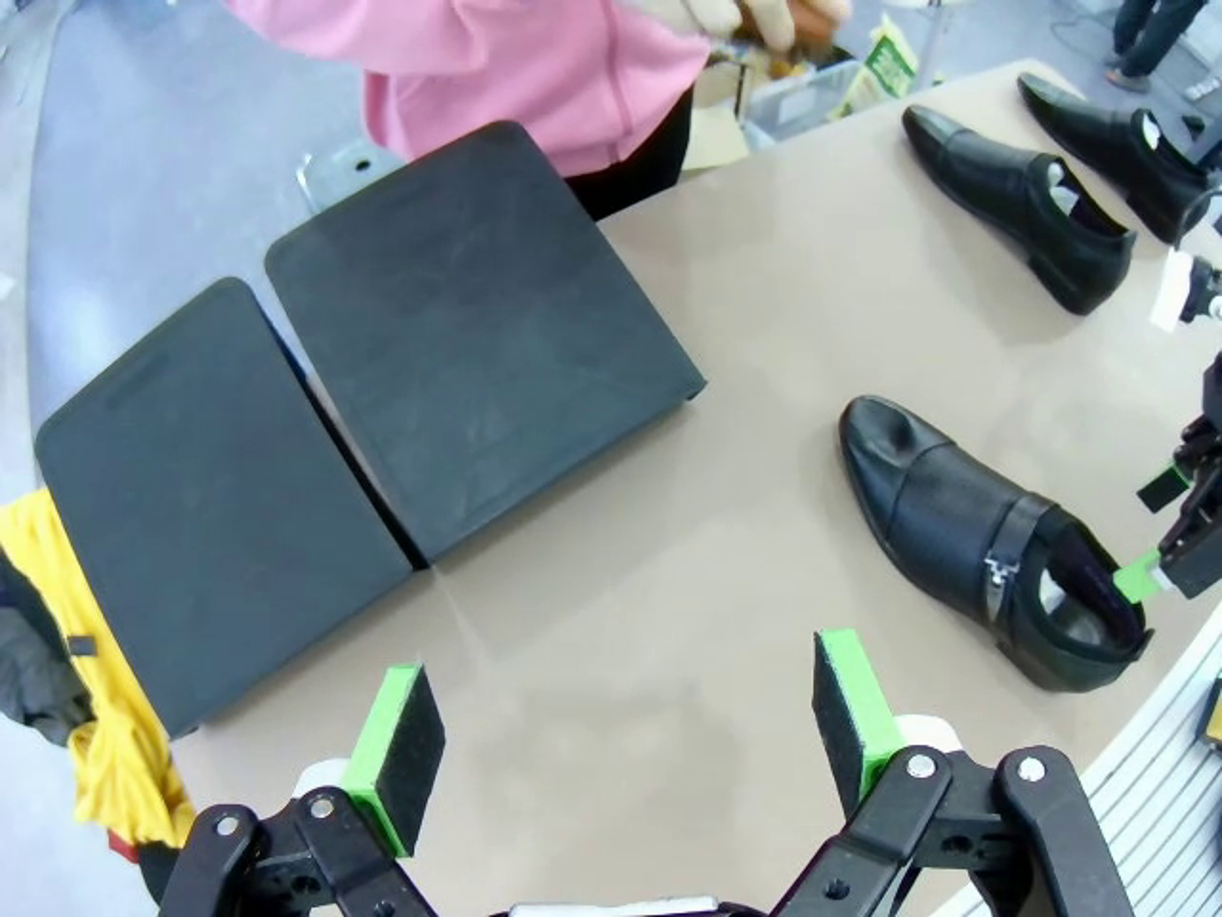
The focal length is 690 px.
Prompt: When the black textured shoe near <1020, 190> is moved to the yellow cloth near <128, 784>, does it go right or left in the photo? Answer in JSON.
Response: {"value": "left"}

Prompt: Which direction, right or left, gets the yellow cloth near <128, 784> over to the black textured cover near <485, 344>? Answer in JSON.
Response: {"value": "right"}

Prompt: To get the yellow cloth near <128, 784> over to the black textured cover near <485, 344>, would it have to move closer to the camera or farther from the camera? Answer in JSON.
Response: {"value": "closer"}

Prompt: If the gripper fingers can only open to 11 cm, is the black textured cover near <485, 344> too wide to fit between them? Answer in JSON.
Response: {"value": true}

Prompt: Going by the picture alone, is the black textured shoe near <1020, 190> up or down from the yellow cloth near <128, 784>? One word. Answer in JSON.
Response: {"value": "up"}

